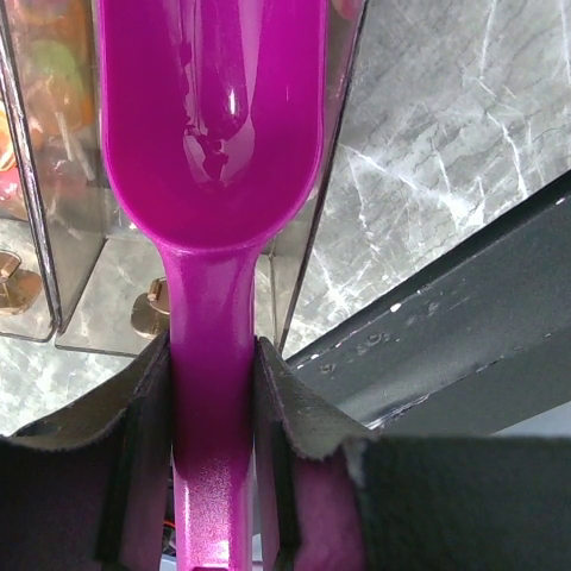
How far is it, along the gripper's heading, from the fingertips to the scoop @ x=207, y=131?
0.018m.

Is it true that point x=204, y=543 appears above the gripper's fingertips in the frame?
No.

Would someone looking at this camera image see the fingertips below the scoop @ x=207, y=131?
Yes.

